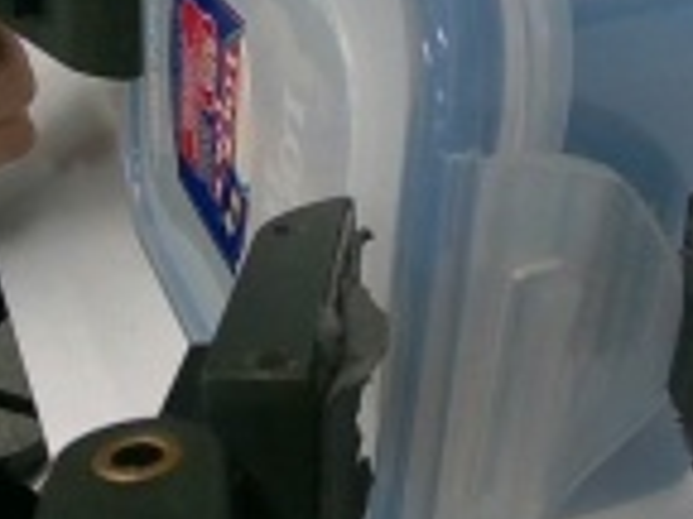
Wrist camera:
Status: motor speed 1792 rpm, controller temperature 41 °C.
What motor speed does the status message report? The reported motor speed is 1792 rpm.
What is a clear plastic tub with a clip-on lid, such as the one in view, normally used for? Storing food
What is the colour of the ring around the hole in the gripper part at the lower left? Brass or gold
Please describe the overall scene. A close-up view shows a clear plastic container with blue edging and a red and blue label, with dark gripper parts beside it. A pale surface lies behind them on the left, and part of what appears to be a hand is visible at the left edge.
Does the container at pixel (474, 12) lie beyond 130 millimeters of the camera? No
